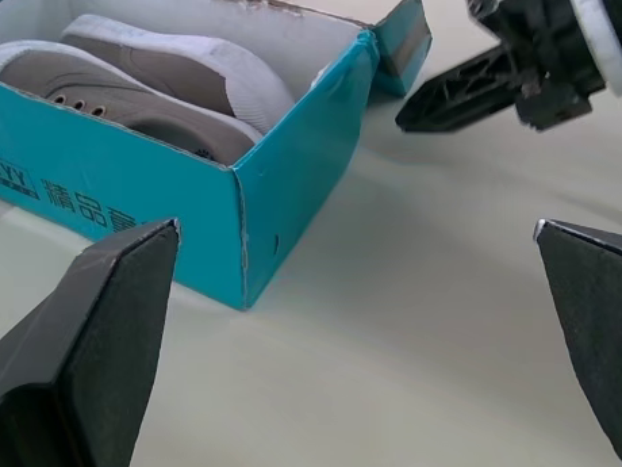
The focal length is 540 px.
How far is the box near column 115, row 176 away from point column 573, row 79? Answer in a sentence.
The direct distance between the box near column 115, row 176 and point column 573, row 79 works out to 22 cm.
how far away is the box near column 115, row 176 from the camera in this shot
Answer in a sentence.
The range from the camera to the box near column 115, row 176 is 23 cm.
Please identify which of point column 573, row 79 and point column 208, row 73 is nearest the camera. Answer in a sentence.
Between point column 208, row 73 and point column 573, row 79, the nearer to the camera turns out to be point column 573, row 79.
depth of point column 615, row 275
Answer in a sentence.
Judging by eye, point column 615, row 275 is 8 cm from the camera.
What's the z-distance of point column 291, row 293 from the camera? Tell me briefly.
Point column 291, row 293 is at a depth of 26 cm.
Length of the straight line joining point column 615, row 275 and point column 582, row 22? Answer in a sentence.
In the real scene, point column 615, row 275 and point column 582, row 22 are separated by 20 cm, point to point.
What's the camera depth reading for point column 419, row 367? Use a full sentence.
The distance between the camera and point column 419, row 367 comes out to 24 cm.
